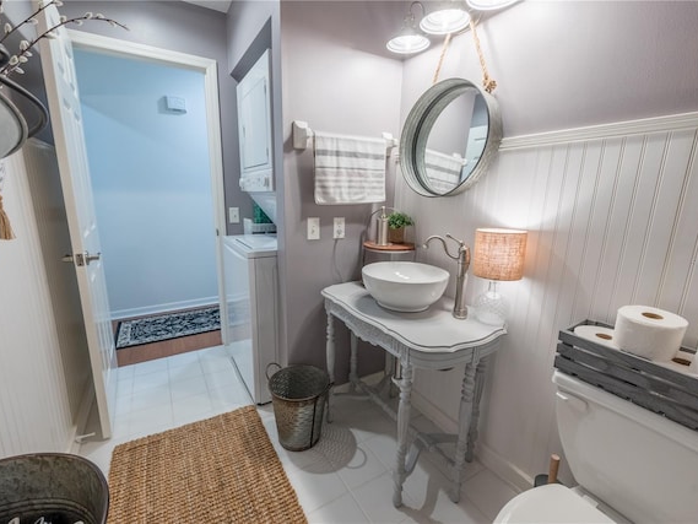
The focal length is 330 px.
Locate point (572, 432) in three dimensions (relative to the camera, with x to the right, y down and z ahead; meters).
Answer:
(0.72, 0.55, 1.09)

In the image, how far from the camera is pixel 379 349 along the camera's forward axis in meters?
2.26

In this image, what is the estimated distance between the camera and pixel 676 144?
971 mm

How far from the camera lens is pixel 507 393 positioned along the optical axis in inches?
59.4

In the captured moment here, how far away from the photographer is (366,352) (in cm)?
219

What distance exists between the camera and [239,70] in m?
2.25

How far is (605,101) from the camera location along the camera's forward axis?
110 centimetres

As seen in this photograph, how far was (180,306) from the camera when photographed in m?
3.60

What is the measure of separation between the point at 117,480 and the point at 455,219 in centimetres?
199

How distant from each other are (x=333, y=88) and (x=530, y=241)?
1.20 m

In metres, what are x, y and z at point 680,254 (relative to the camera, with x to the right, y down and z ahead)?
(0.96, -0.02, 0.99)

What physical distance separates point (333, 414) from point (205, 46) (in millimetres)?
2534

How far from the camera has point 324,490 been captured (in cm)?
150

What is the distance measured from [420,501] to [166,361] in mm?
2064

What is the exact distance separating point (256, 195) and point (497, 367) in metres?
1.76

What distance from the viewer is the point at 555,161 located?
4.08ft

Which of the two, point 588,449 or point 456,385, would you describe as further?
point 456,385

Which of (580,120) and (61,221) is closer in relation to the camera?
(580,120)

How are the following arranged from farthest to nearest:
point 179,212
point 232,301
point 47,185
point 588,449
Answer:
point 179,212
point 232,301
point 47,185
point 588,449

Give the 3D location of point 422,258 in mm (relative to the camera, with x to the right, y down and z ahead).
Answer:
(413, -21, 1897)

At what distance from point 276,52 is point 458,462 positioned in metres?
2.03

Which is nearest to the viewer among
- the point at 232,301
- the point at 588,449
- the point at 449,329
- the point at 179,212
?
the point at 588,449

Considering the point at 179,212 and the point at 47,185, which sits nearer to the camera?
the point at 47,185
